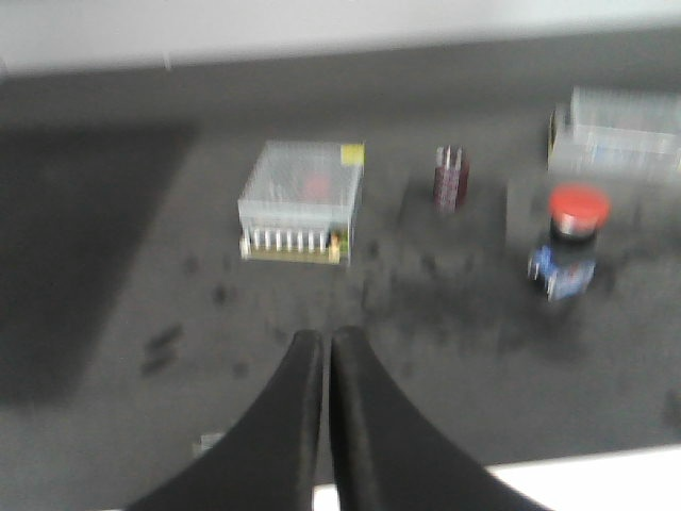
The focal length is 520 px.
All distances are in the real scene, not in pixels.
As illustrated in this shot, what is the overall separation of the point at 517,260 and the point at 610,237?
88mm

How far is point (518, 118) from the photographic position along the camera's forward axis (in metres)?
0.628

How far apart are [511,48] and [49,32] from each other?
2.334 feet

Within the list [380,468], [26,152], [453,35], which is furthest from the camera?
[453,35]

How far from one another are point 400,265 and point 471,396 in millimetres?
130

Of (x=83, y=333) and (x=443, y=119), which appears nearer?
(x=83, y=333)

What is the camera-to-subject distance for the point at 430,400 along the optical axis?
13.26 inches

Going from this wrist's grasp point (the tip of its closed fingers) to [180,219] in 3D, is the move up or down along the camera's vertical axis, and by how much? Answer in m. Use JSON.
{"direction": "up", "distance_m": 0.042}

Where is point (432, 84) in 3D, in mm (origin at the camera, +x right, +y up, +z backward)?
(142, 200, -717)

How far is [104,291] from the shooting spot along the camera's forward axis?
431 mm

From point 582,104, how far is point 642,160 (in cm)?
8.8

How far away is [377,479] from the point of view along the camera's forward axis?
0.064m

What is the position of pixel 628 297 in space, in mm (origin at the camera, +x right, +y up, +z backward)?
(225, -49, -399)

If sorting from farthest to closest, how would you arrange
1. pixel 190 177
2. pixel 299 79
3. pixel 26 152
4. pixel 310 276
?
pixel 299 79
pixel 26 152
pixel 190 177
pixel 310 276

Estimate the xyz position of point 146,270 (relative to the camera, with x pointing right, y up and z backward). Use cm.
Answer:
(-15.4, -3.3, -44.8)

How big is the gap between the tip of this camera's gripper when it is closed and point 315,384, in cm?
3.0

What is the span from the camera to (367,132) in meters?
0.620

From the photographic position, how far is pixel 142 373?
36.5 cm

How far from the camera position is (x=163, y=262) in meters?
0.455

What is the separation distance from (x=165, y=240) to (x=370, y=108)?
0.325 metres

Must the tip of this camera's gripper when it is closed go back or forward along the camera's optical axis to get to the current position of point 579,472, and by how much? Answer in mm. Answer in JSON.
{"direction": "forward", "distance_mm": 154}

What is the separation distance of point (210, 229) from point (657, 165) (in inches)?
16.99

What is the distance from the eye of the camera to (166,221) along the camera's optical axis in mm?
502

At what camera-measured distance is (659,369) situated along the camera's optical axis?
13.66 inches

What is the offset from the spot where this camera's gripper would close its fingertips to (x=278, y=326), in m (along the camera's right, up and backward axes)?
(-0.037, -0.040, -0.271)

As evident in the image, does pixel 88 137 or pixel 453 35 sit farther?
pixel 453 35

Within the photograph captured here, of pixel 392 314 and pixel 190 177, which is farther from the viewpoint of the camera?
pixel 190 177
